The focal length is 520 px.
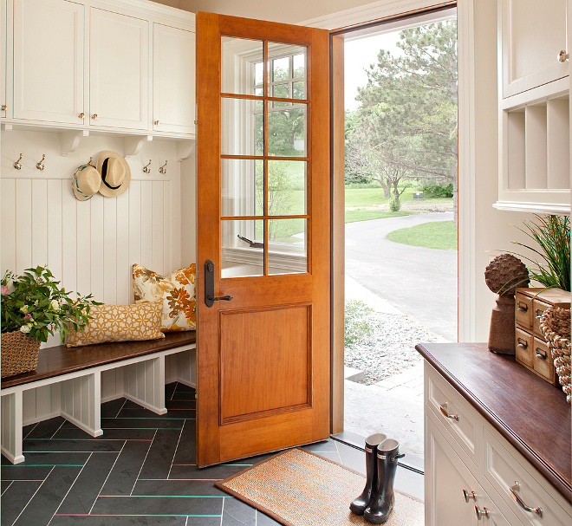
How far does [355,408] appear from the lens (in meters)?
3.90

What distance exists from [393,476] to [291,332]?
0.92m

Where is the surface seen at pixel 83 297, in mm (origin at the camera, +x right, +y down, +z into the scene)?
(-1304, 223, 3328)

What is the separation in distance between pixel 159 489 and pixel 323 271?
139 cm

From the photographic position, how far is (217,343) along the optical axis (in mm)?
2654

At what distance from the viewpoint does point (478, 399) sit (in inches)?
54.0

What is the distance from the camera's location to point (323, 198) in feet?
9.36

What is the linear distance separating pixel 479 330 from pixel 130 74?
95.6 inches

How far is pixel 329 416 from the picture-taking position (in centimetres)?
304

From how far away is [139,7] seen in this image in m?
3.09

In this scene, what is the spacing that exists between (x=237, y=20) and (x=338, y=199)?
3.55ft

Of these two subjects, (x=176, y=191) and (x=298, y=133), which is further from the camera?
(x=176, y=191)

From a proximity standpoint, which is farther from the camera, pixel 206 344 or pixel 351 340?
pixel 351 340

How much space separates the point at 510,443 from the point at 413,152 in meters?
4.18

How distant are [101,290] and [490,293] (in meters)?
2.42

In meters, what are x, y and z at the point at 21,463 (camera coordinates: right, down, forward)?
(-1.39, 1.05, 2.72)

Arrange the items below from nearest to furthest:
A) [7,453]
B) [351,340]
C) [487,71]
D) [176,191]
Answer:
[487,71], [7,453], [176,191], [351,340]

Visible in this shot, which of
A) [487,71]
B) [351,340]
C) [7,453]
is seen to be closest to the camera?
[487,71]

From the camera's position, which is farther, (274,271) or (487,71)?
(274,271)

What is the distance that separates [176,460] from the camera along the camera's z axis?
9.10ft

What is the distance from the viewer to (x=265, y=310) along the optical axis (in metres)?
2.76

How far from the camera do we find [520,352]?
1661 mm

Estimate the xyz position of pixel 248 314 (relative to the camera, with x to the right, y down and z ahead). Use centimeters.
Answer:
(-20, 27, 272)
